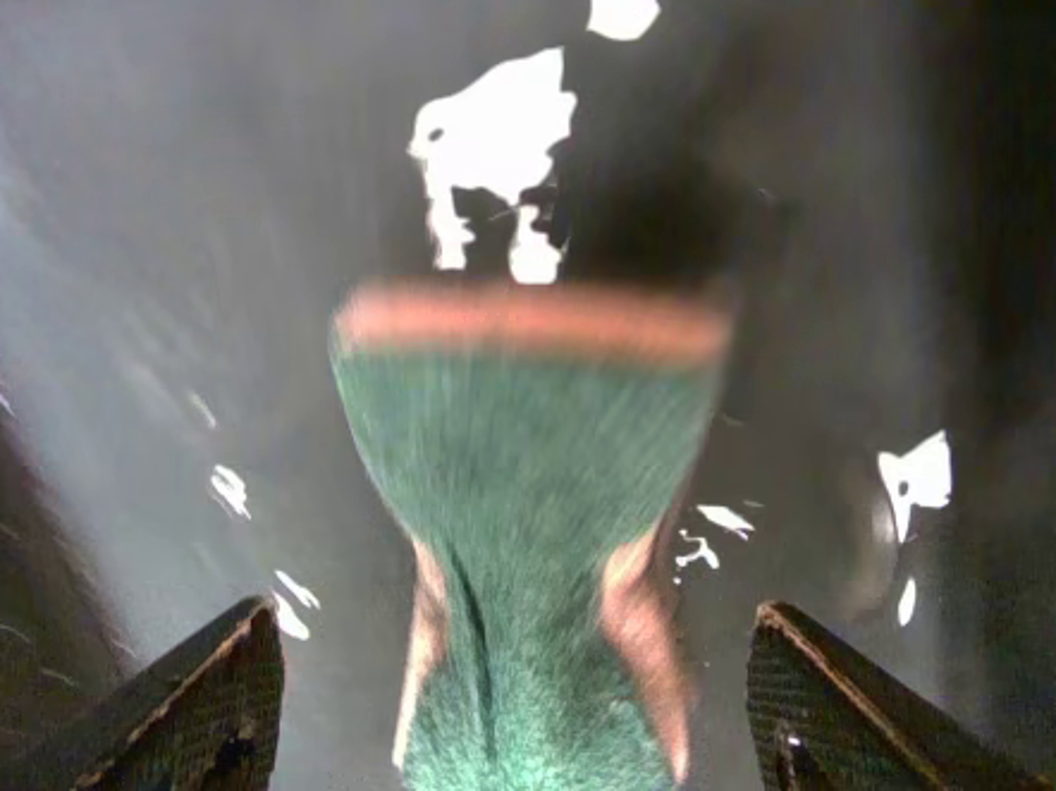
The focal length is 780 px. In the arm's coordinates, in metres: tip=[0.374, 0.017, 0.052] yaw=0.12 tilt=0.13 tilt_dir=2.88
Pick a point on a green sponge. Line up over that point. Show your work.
Green sponge: pixel (531, 505)
Where the gripper would land: (526, 550)
Error right in the picture ≈ 0.000 m
Error up in the picture ≈ 0.007 m
Picture right, in the arm's axes = (cos(yaw), sin(yaw)) = (cos(0.12), sin(0.12)) = (0.993, 0.120)
Picture up, in the arm's axes = (-sin(yaw), cos(yaw)) = (-0.120, 0.993)
Move = error right * picture right + error up * picture up = 0.000 * (0.993, 0.120) + 0.007 * (-0.120, 0.993) = (-0.001, 0.007) m
Target = tip + move = (0.374, 0.017) + (-0.001, 0.007) = (0.373, 0.024) m
Length of the move = sqrt((-0.001)^2 + 0.007^2) = 0.007 m
Lined up to begin with (within 0.02 m)? 0.007 < 0.02, so yes
